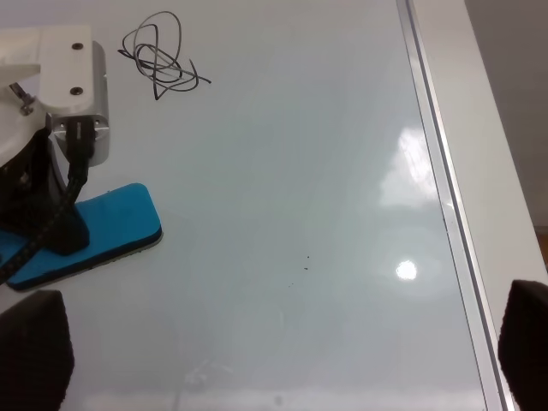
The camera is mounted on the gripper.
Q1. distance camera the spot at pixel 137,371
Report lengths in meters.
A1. ~0.35 m

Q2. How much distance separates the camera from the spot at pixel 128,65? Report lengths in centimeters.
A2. ~49 cm

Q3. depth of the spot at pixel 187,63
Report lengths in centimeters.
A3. ~49 cm

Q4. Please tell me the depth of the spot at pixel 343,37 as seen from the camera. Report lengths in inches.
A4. ~21 in

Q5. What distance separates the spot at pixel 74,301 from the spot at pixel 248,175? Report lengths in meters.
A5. ~0.33 m

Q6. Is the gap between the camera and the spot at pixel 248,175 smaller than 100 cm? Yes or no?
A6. yes

